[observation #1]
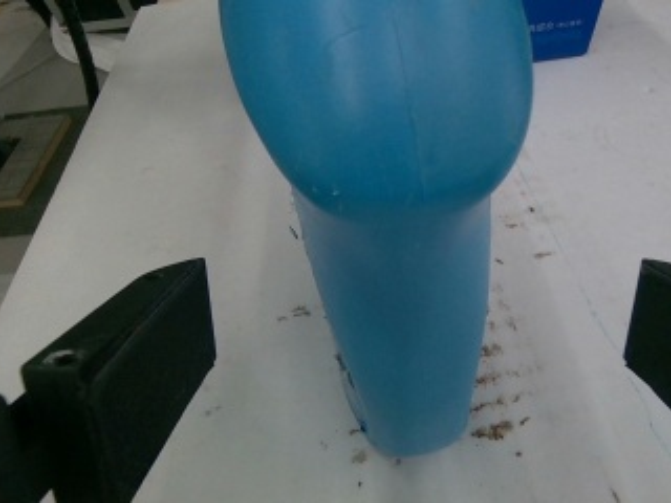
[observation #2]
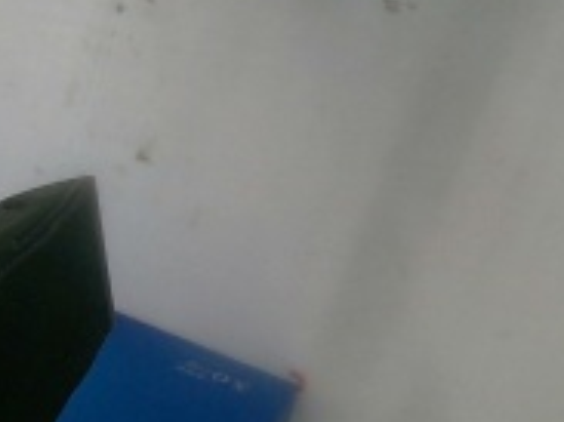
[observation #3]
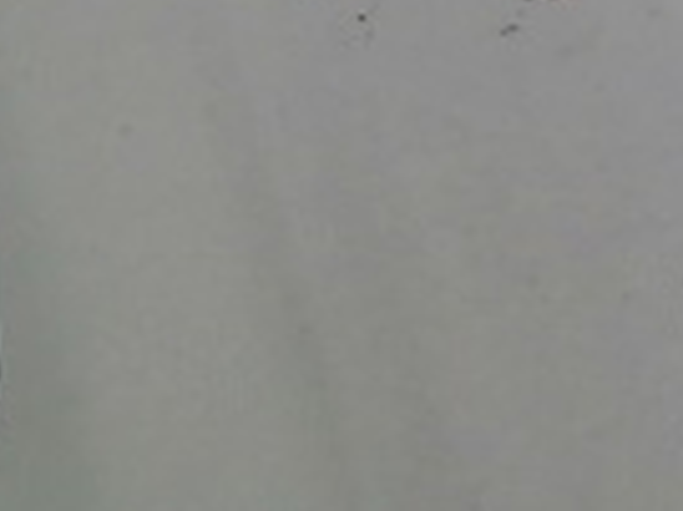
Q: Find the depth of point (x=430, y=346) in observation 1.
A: 10.3cm.
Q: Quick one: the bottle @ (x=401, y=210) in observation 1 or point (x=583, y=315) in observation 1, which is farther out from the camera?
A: Point (x=583, y=315) in observation 1.
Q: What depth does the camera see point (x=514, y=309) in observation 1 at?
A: 20.8cm.
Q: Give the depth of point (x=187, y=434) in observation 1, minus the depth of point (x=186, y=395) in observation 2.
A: -9.3cm.
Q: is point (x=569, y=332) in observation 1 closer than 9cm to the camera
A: No.
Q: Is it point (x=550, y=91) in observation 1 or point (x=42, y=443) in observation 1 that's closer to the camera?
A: Point (x=42, y=443) in observation 1.
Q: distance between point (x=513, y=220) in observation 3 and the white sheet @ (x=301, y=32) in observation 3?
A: 7.8cm.
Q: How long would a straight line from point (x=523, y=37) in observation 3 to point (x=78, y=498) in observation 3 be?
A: 16.5cm.
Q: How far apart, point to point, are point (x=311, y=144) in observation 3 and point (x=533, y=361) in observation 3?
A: 8.0cm.
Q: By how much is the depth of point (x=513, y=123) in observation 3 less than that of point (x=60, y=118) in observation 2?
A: 6.1cm.
